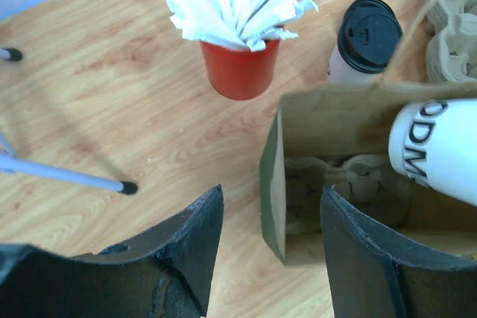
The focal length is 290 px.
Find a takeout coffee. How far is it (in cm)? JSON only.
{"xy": [370, 30], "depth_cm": 37.7}
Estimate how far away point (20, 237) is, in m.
0.401
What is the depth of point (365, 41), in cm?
37.6
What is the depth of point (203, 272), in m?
0.105
